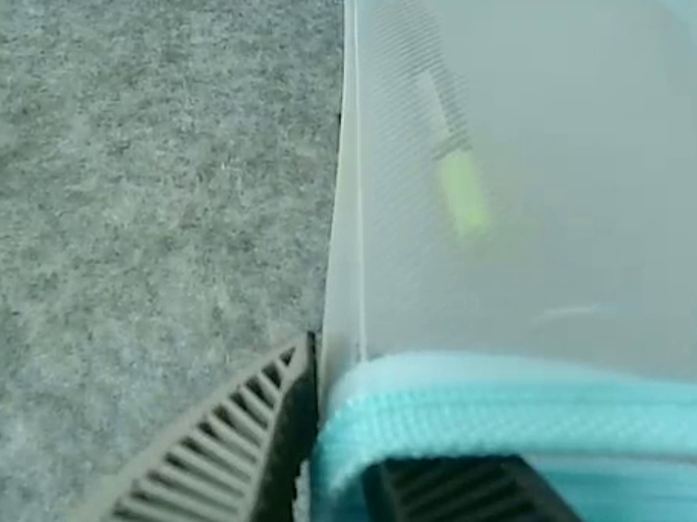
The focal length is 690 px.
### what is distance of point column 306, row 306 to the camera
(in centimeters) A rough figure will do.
18 centimeters

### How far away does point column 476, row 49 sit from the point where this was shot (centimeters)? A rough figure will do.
18 centimeters

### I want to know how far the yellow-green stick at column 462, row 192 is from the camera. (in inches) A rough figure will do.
6 inches

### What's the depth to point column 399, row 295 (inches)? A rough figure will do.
6 inches

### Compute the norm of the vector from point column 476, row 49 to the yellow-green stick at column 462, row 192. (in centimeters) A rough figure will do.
5 centimeters

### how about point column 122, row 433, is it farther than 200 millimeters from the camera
No

